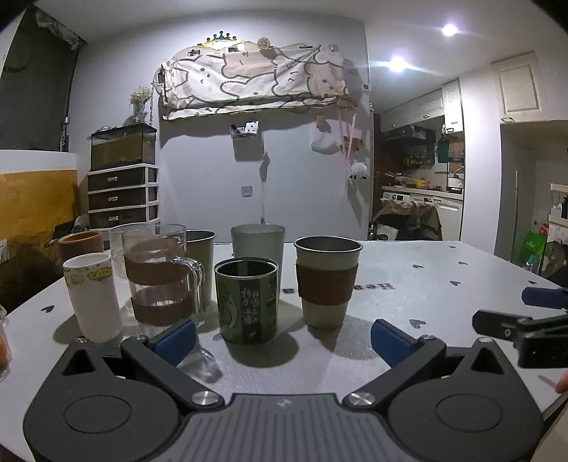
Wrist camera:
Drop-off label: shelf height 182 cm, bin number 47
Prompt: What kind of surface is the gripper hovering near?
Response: It is a smooth, white tabletop in an indoor room.

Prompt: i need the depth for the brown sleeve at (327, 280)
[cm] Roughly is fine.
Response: ~30 cm.

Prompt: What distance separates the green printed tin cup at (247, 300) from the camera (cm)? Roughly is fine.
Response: ~28 cm.

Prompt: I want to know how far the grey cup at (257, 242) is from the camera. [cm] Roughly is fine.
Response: ~35 cm.

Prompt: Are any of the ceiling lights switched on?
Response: Yes, there are bright lights on in the ceiling.

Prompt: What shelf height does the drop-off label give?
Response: 182 cm

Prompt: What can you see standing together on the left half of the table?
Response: A clear handled mug and several cups or pots

